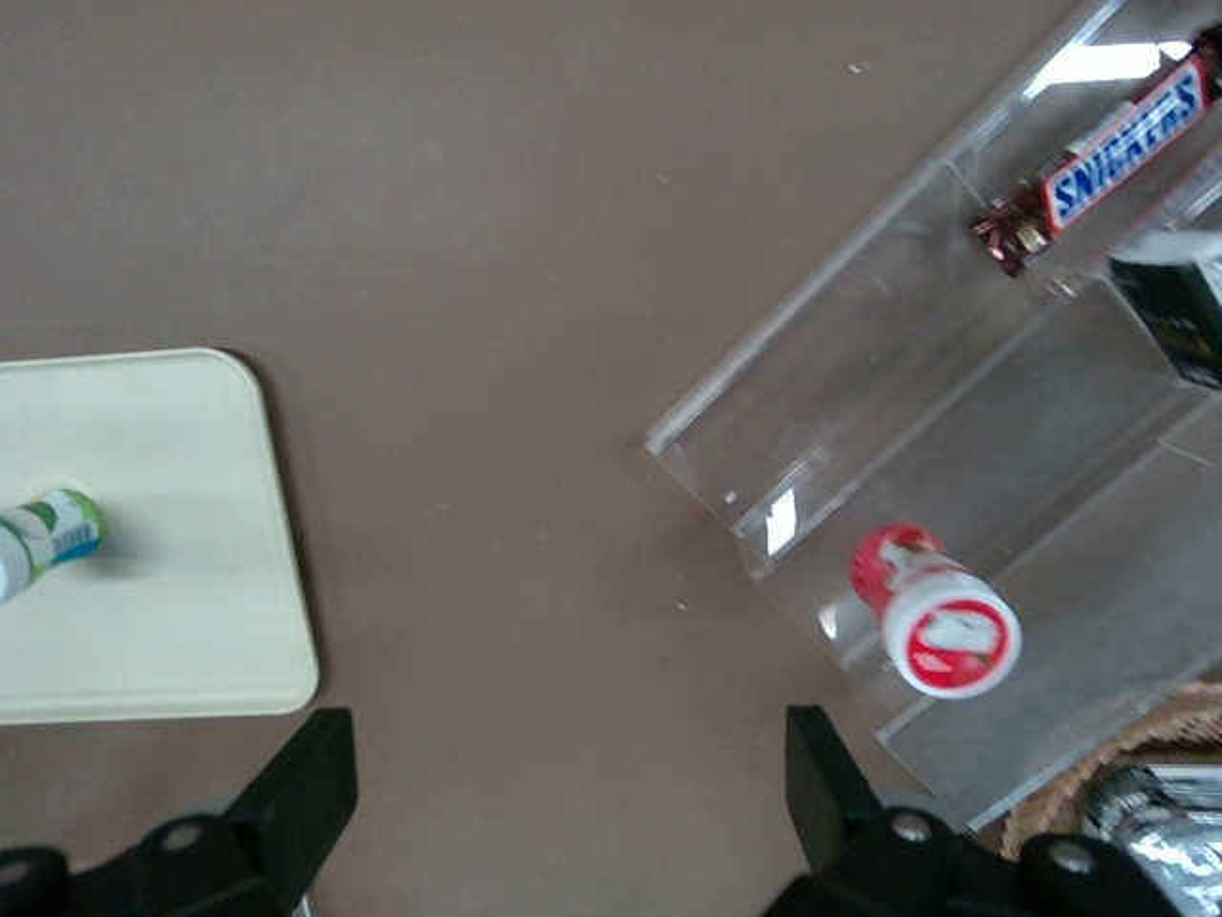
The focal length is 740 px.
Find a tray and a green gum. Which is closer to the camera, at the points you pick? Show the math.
Tray: at (182, 593), depth ≈ 52.0 cm
Green gum: at (48, 535), depth ≈ 46.6 cm
Comparison: 46.6 < 52.0
Closer: green gum
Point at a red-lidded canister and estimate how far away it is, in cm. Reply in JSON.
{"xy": [944, 623], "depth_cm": 31.7}
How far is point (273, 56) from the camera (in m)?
0.425
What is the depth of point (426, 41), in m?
0.419
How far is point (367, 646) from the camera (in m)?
0.528
